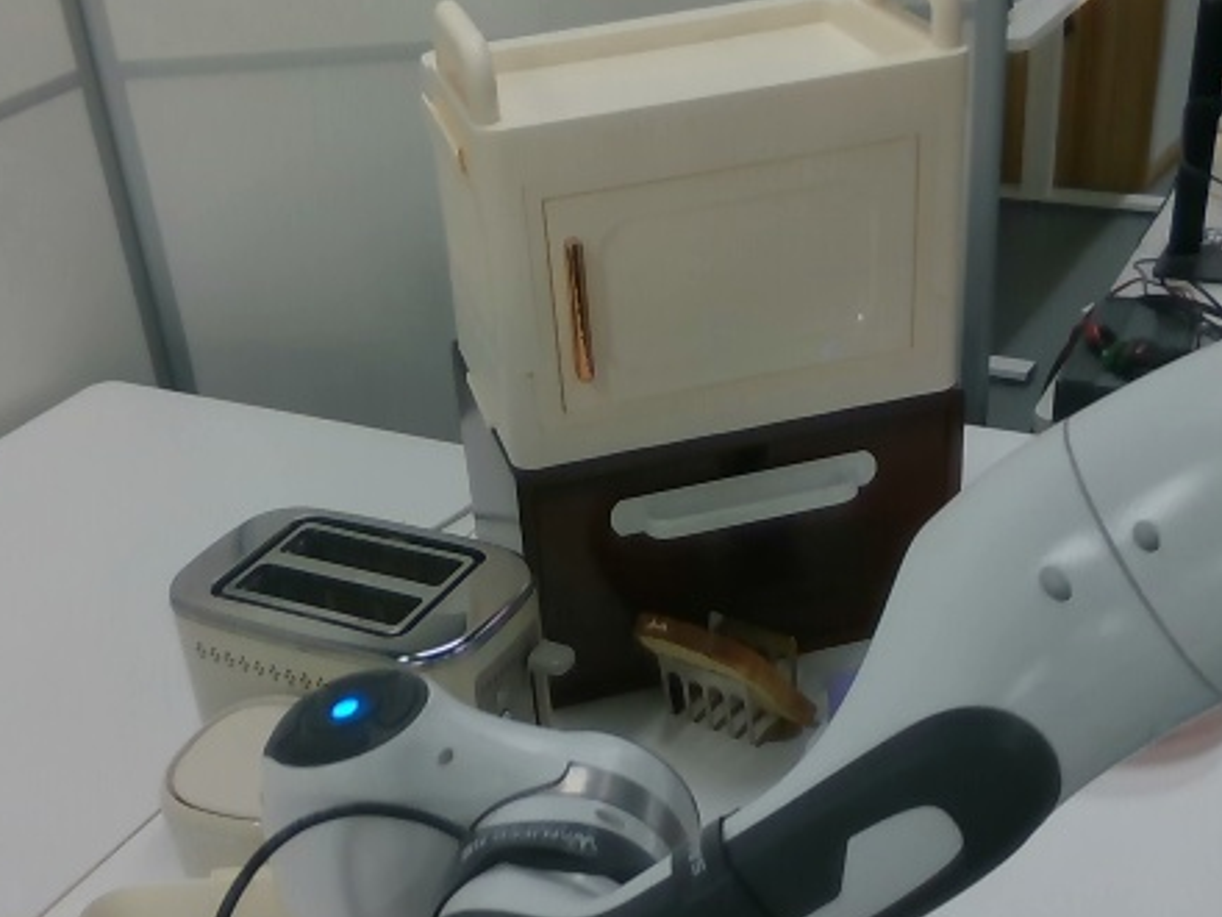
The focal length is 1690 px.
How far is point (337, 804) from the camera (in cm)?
65.2
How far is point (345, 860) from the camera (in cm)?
66.2
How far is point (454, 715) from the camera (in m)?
0.67
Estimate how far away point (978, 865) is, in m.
0.55
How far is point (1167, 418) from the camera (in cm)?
53.7
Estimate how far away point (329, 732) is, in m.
0.66
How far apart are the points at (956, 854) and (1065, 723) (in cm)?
5.5
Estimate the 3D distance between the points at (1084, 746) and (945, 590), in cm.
6.7
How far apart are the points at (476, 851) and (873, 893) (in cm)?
16.8
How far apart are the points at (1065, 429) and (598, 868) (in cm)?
22.9
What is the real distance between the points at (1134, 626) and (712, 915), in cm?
16.5
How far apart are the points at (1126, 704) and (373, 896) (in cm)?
29.8
